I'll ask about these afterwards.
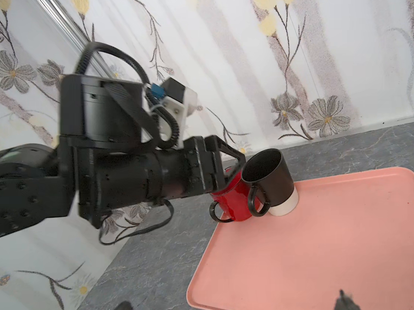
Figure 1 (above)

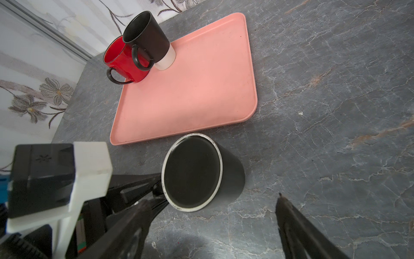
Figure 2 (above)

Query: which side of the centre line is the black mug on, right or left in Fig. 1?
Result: right
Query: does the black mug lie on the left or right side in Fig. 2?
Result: left
